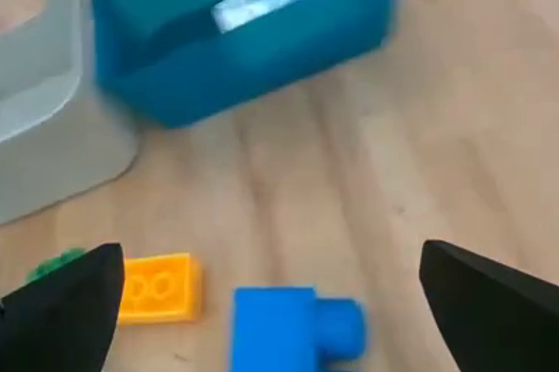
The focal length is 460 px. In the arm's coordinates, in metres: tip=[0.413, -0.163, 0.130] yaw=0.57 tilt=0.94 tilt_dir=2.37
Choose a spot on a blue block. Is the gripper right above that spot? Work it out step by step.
Blue block: pixel (296, 348)
Spot straight below the gripper: (327, 352)
Gap right in the picture ~ -0.012 m
Gap up in the picture ~ 0.002 m
Picture right, in the arm's axes = (cos(yaw), sin(yaw)) = (cos(0.57), sin(0.57)) = (0.842, 0.540)
Picture up, in the arm's axes = (-sin(yaw), cos(yaw)) = (-0.540, 0.842)
Move = gap right * picture right + gap up * picture up = -0.012 * (0.842, 0.540) + 0.002 * (-0.540, 0.842) = (-0.011, -0.005) m
Goal = tip + move = (0.413, -0.163) + (-0.011, -0.005) = (0.402, -0.168) m
Distance to move = sqrt((-0.011)**2 + (-0.005)**2) = 0.012 m
Lined up (within 0.02 m)? 0.012 < 0.02, so yes
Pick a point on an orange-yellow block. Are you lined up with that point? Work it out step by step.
Orange-yellow block: pixel (154, 289)
Spot straight below the gripper: (327, 352)
Gap right in the picture ~ -0.088 m
Gap up in the picture ~ 0.039 m
Picture right, in the arm's axes = (cos(yaw), sin(yaw)) = (cos(0.57), sin(0.57)) = (0.842, 0.540)
Picture up, in the arm's axes = (-sin(yaw), cos(yaw)) = (-0.540, 0.842)
Move = gap right * picture right + gap up * picture up = -0.088 * (0.842, 0.540) + 0.039 * (-0.540, 0.842) = (-0.095, -0.015) m
Goal = tip + move = (0.413, -0.163) + (-0.095, -0.015) = (0.318, -0.178) m
Distance to move = sqrt((-0.095)**2 + (-0.015)**2) = 0.096 m
Lined up (within 0.02 m)? 0.096 >= 0.02, so no
